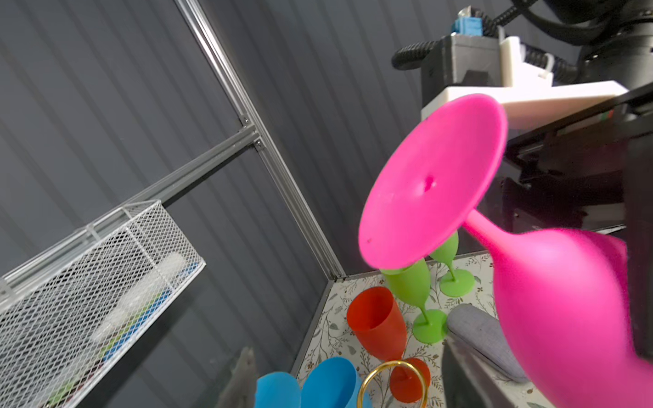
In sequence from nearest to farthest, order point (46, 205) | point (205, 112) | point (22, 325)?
point (22, 325), point (46, 205), point (205, 112)

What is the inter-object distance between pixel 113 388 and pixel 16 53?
0.44 m

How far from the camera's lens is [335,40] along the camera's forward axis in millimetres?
631

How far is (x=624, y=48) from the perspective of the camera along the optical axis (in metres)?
0.15

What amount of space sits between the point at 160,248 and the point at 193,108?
355 mm

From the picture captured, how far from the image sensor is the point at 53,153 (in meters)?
0.45

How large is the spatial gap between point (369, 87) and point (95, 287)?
55.7 centimetres

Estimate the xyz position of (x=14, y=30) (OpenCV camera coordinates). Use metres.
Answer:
(-0.421, -0.222, 0.439)

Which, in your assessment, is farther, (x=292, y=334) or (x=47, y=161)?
(x=292, y=334)

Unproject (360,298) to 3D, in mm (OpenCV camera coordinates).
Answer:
(59, 147, 527)

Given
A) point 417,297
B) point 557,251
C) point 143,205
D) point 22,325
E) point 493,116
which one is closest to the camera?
point 493,116

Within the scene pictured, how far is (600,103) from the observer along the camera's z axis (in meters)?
0.14

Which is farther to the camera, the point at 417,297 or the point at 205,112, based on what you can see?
the point at 205,112

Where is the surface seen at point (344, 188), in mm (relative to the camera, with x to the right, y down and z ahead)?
(51, -39, 809)

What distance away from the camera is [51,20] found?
1.568ft

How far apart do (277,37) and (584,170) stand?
0.66 meters

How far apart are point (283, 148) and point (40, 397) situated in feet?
1.96

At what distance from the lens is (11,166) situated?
41.0 centimetres

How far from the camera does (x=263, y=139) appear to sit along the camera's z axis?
796 millimetres

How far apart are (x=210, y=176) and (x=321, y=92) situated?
299 millimetres

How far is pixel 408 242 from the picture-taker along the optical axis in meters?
0.11

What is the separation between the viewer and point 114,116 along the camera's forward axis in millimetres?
526

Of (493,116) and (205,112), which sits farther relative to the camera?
(205,112)
